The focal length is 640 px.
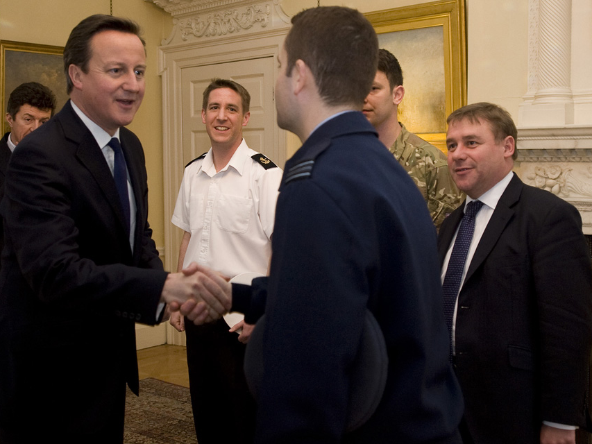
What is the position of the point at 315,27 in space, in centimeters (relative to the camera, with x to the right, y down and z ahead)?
(4, -39, 127)

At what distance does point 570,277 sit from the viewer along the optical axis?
1958 millimetres

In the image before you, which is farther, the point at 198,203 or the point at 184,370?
the point at 184,370

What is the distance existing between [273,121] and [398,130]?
8.13 ft

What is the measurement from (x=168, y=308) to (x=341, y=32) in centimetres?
100

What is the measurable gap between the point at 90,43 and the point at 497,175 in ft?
4.55

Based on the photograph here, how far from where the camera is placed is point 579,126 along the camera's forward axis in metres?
3.26

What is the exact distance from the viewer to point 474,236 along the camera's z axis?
2.19 metres

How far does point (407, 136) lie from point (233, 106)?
3.03 ft

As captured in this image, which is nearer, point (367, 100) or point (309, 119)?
point (309, 119)

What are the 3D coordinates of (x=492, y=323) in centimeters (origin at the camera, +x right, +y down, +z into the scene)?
(62, 32, 201)

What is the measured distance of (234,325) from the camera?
2.77 m

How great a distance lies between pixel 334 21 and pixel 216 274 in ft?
2.81

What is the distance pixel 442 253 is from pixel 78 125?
4.24 feet

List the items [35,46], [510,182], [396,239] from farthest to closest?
1. [35,46]
2. [510,182]
3. [396,239]

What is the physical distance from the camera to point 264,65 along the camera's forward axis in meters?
5.09

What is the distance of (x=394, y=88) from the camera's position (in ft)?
8.76

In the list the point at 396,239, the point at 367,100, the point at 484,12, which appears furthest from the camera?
the point at 484,12

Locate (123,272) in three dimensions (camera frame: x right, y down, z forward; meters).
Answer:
(-0.46, 0.13, 1.68)

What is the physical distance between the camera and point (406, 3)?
4248 mm

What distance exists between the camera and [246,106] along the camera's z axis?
323 centimetres

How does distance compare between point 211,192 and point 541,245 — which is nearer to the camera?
point 541,245

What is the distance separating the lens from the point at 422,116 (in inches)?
164
